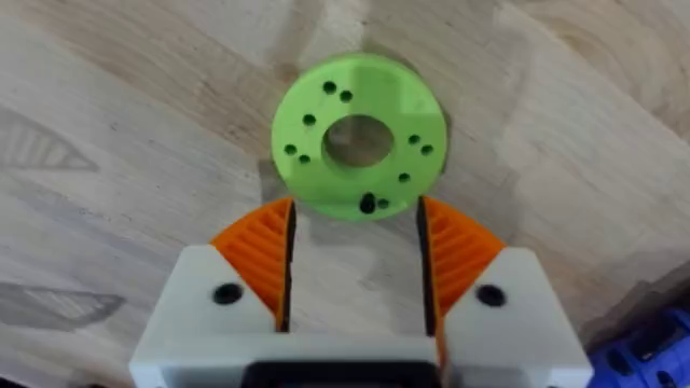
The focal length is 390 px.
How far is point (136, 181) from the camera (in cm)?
23.4
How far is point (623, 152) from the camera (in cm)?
21.3
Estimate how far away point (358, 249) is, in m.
0.253
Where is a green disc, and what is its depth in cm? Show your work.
Position in the image: (360, 85)
Opposite edges: (272, 136), (445, 136)
Span in pixels = 445 - 272 = 173 px
Physical span ≈ 8.5 cm
Depth = focal length × physical span / span in pixels = 390 × 8.5 / 173 = 19.2 cm
